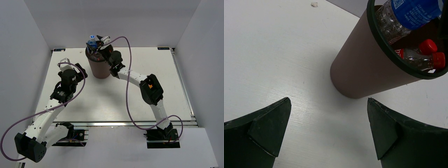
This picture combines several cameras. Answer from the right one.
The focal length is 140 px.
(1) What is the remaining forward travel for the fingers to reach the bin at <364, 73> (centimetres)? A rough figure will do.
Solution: 11 cm
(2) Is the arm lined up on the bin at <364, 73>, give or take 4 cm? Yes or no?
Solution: No
